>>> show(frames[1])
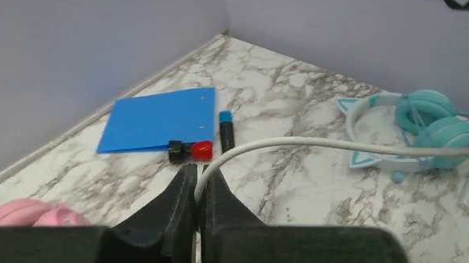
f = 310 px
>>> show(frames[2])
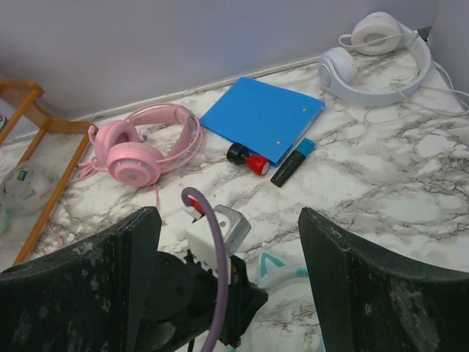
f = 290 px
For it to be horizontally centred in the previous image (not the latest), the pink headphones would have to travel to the right.
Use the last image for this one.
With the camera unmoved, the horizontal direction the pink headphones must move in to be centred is right.
